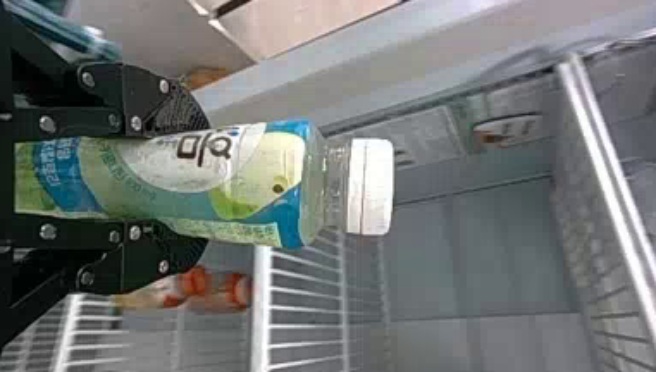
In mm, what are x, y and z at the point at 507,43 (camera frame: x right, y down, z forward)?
(143, -114, 294)

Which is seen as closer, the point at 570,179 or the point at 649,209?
the point at 649,209

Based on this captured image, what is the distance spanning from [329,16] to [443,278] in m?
1.95

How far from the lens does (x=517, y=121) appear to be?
39.3 cm

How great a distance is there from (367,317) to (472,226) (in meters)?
0.22

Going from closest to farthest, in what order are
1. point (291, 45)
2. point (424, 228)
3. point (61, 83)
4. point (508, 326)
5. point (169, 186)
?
point (61, 83) < point (169, 186) < point (508, 326) < point (424, 228) < point (291, 45)

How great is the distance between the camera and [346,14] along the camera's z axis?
2.46 metres

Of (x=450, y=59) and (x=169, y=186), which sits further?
(x=450, y=59)

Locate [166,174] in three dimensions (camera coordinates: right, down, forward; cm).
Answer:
(-6.2, -0.4, 14.2)

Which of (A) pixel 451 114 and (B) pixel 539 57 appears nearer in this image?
(B) pixel 539 57

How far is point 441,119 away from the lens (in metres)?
0.40

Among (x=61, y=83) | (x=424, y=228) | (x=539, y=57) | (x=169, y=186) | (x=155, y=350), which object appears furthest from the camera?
(x=155, y=350)

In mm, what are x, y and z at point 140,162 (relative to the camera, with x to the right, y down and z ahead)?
(-73, -9, 145)

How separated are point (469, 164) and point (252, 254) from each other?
470 millimetres

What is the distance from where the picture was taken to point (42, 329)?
32.92 inches

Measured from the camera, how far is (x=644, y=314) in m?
0.21

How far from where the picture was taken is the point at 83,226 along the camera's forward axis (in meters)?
0.12

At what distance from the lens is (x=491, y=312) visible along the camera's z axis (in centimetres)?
56.2

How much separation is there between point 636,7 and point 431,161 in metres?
0.26

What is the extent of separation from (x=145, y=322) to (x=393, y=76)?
2.599ft

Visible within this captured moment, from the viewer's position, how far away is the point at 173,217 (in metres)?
0.15

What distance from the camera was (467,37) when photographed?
0.942 feet

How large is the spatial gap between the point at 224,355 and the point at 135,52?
1.09 metres
